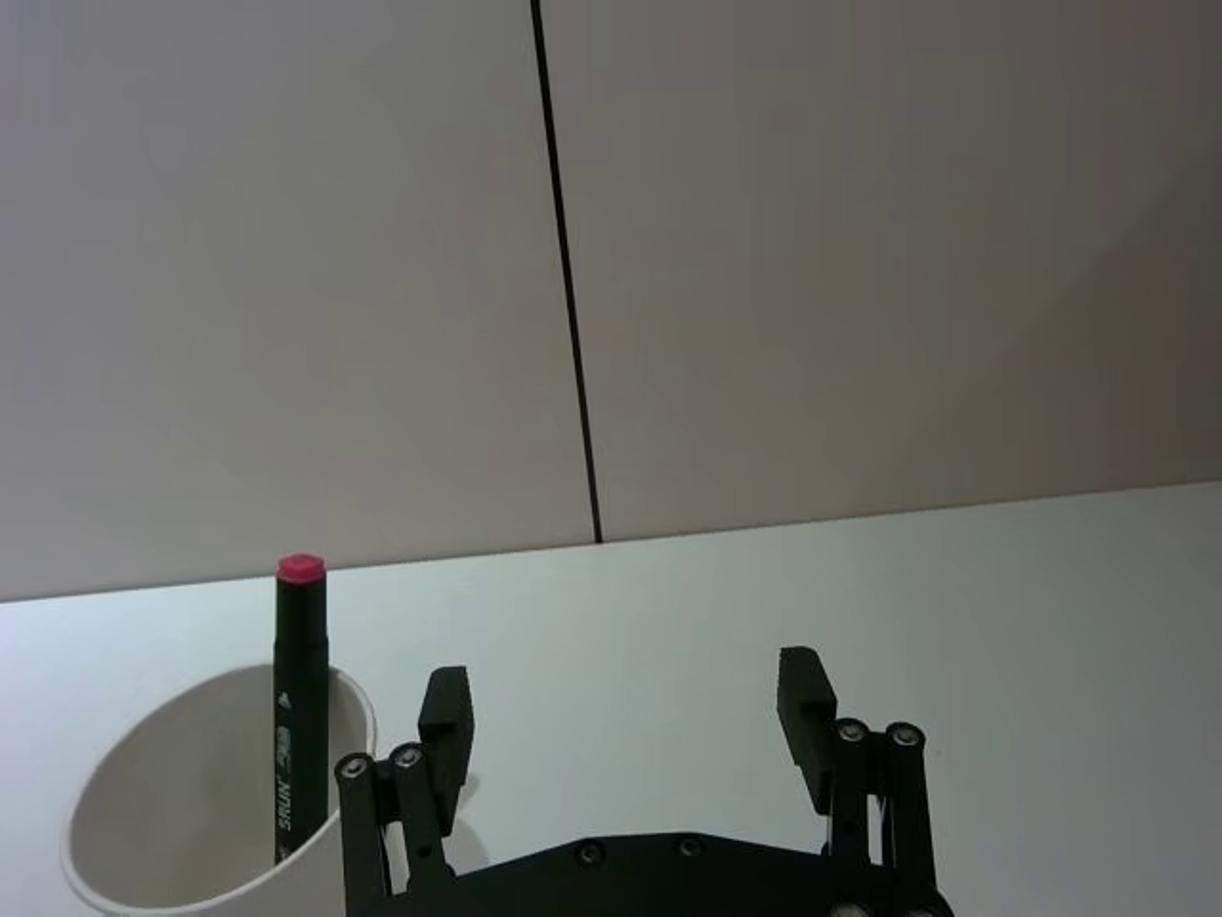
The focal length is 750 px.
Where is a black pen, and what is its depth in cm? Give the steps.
Location: (298, 658)
Edges: (275, 708), (326, 708)
Size in the image = 326 - 275 = 51 px
Actual size: about 1.6 cm
Distance from the camera = focal length * actual size / size in the image = 750 * 1.6 / 51 = 23.5 cm
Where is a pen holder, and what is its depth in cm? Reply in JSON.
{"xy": [167, 835], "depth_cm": 24.8}
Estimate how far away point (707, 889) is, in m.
0.11
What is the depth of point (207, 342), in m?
0.40
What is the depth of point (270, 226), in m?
0.37
